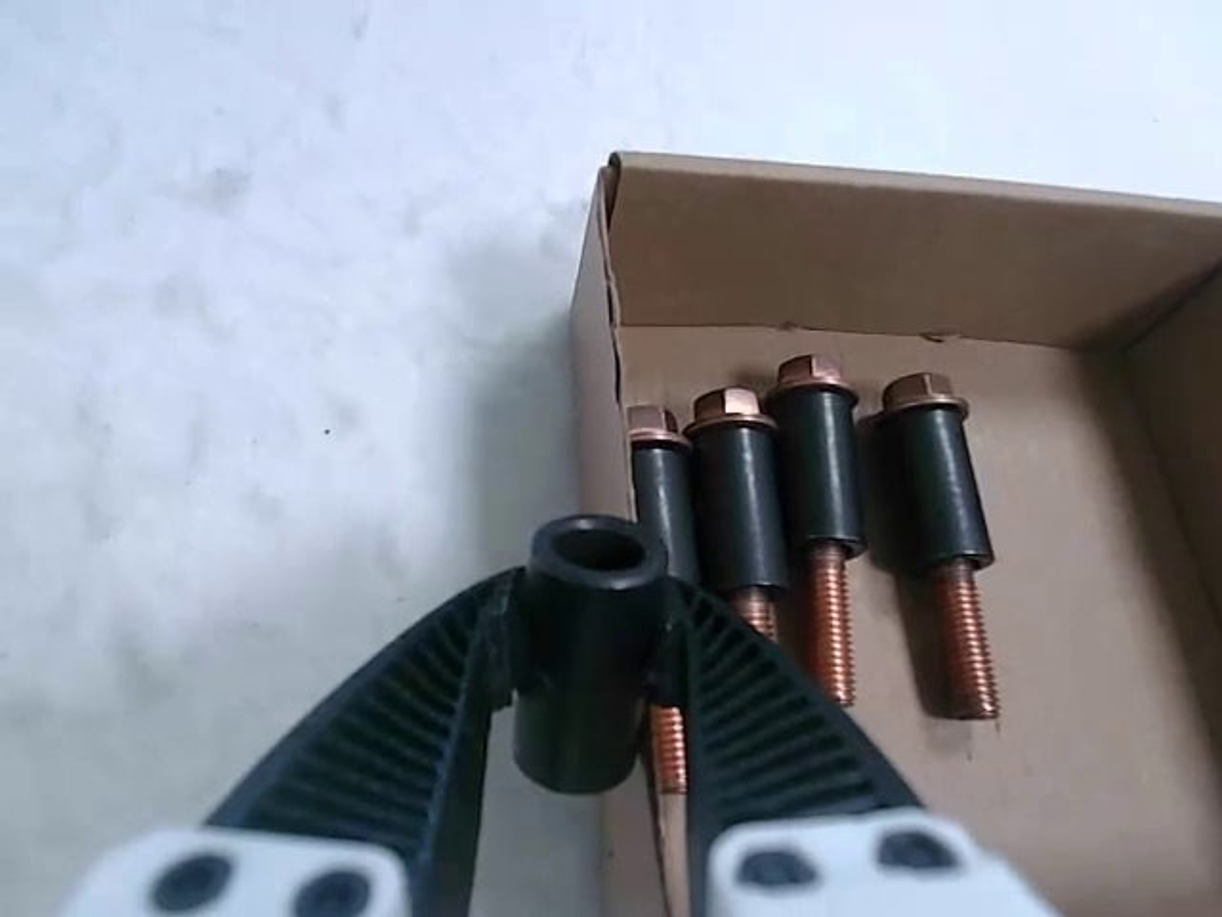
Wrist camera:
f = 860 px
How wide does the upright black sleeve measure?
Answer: ~2.1 cm
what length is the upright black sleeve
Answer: ~4.2 cm
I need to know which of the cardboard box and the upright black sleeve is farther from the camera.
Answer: the cardboard box
